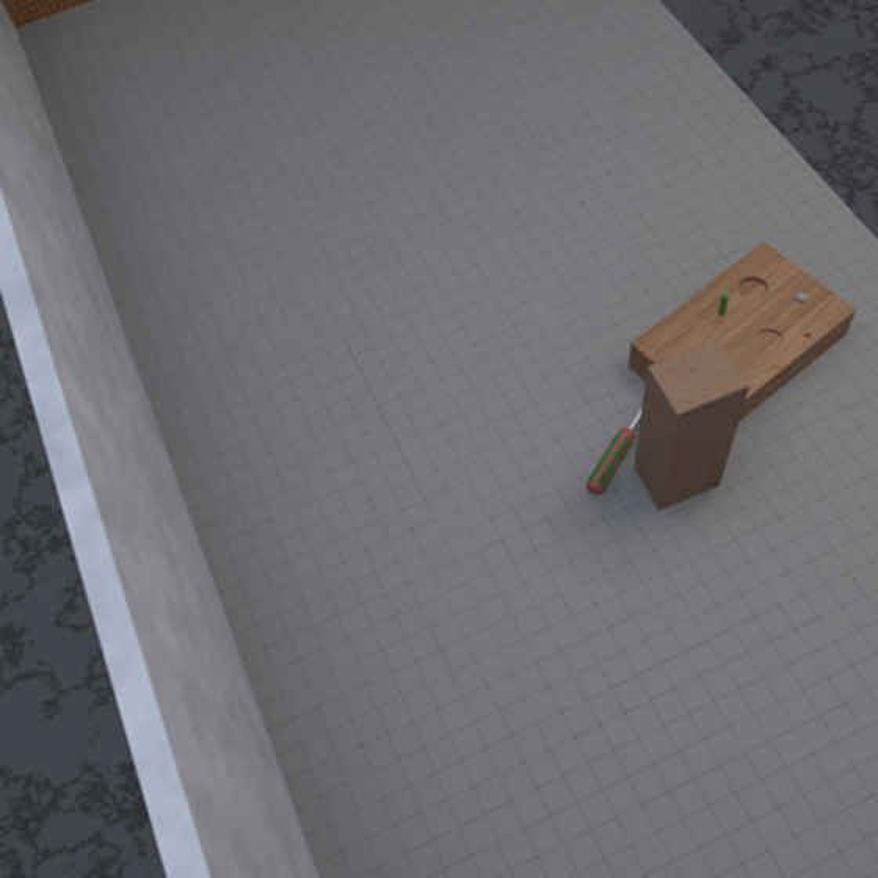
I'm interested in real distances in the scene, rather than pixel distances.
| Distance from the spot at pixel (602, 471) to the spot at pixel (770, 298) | 250 mm |
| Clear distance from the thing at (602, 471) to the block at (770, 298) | 6 mm |
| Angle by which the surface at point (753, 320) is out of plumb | 90 deg |
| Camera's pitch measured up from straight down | 30 deg |
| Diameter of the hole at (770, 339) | 25 mm |
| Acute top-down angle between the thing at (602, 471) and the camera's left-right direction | 58 deg |
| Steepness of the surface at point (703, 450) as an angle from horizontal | 90 deg |
